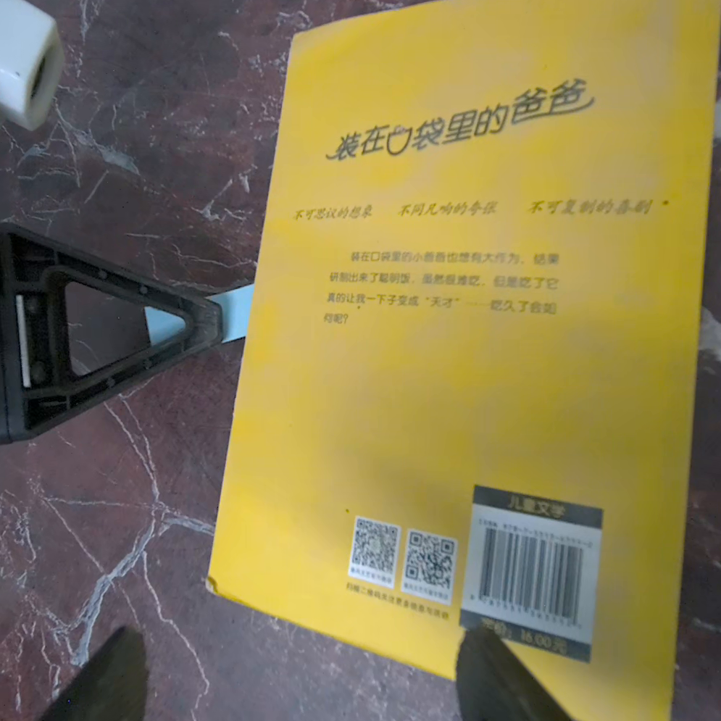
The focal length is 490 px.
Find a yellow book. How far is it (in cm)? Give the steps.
Position in the image: (482, 359)
Edges: (250, 319), (697, 352)
Size in pixels = √((697 - 250)² + (352 - 319)²) = 448 px
Real size ≈ 14.1 cm
Distance = focal length · real size / size in pixels = 490 · 14.1 / 448 = 15.4 cm
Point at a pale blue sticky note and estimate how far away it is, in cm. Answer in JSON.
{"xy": [239, 312], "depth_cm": 20.6}
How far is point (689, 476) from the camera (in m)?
0.142
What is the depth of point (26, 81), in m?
0.161
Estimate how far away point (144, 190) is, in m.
0.253
